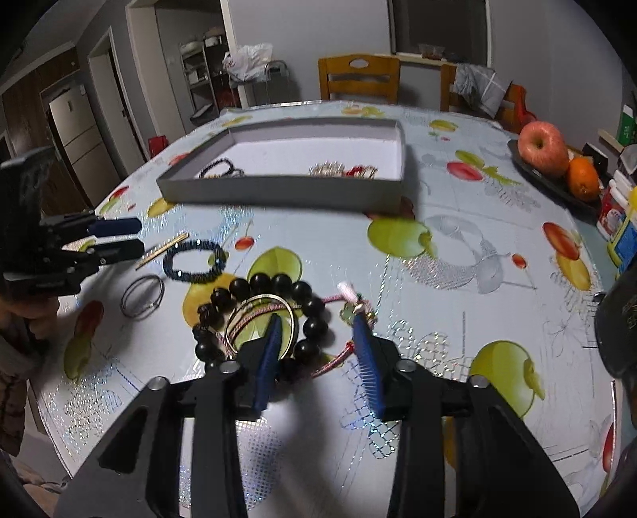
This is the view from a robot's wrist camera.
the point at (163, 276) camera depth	18.9 centimeters
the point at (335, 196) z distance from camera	21.0 centimeters
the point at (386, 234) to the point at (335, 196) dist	5.6 centimeters
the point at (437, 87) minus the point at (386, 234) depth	69.7 centimeters
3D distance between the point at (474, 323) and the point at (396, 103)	115.0 centimeters
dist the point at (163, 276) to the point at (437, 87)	135.6 centimeters
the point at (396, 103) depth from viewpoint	93.3 centimeters
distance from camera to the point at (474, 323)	13.1 centimeters
